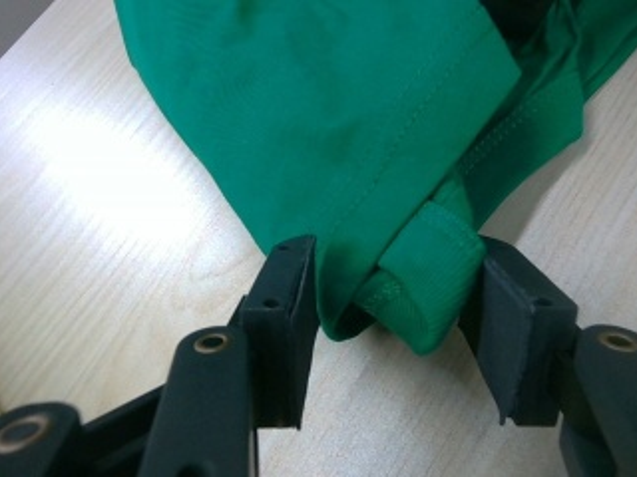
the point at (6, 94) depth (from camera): 340 millimetres
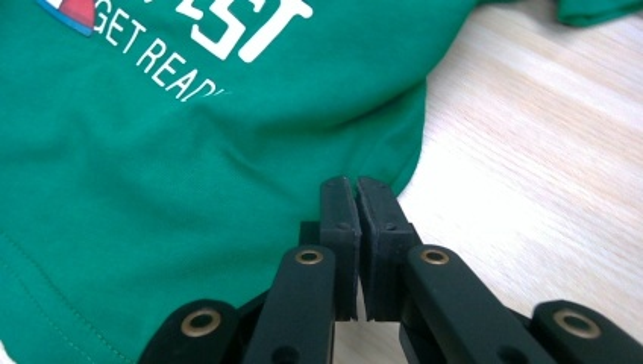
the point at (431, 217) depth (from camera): 114 millimetres
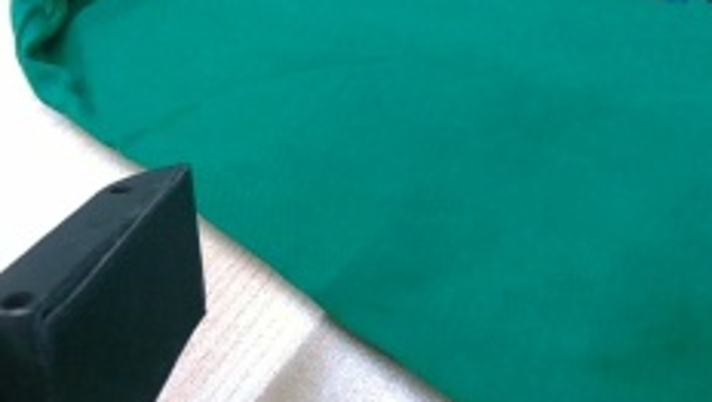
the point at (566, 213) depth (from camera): 124 millimetres
